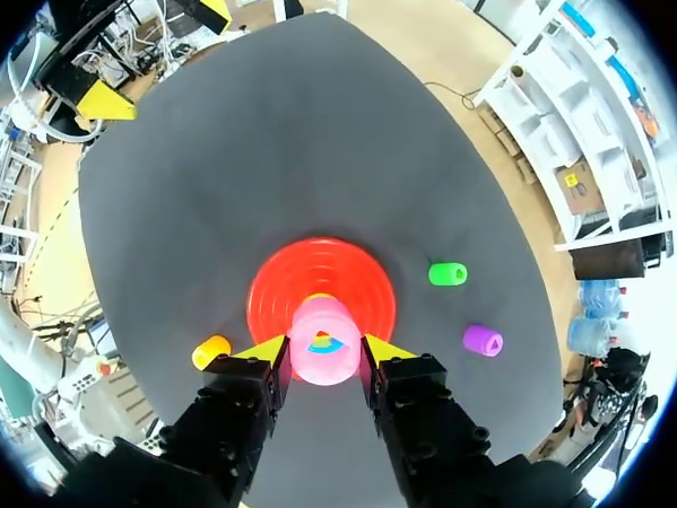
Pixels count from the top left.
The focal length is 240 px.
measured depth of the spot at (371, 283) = 26.2cm
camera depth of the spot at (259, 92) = 29.7cm
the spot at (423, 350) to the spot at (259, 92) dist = 44.7cm
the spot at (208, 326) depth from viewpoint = 26.5cm
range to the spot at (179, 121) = 28.5cm
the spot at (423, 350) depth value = 28.1cm
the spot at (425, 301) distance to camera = 28.6cm
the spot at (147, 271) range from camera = 26.5cm
